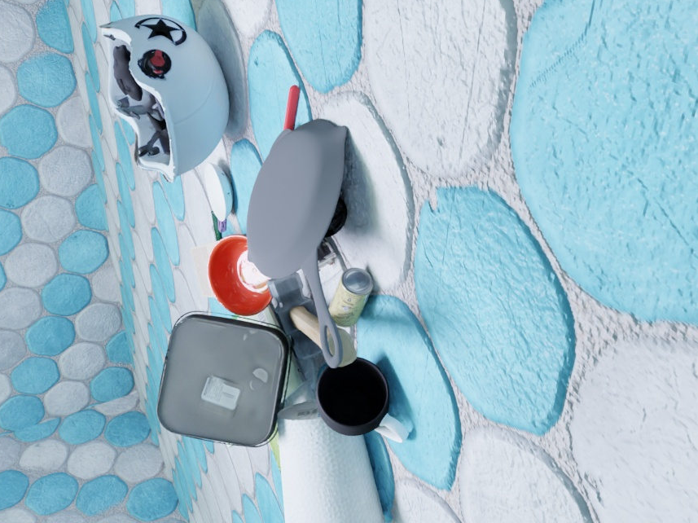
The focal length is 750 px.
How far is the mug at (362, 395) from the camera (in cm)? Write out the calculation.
Edges: (321, 372), (406, 438)
Physical size ≈ 12.7 cm
Size in pixels = √((406 - 321)² + (438 - 372)²) = 108 px
Distance from the camera = focal length · physical size / size in pixels = 750 · 12.7 / 108 = 88.2 cm
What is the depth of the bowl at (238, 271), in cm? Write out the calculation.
Edges: (218, 240), (257, 313)
Physical size ≈ 13.0 cm
Size in pixels = √((257 - 218)² + (313 - 240)²) = 83 px
Distance from the camera = focal length · physical size / size in pixels = 750 · 13.0 / 83 = 117.5 cm
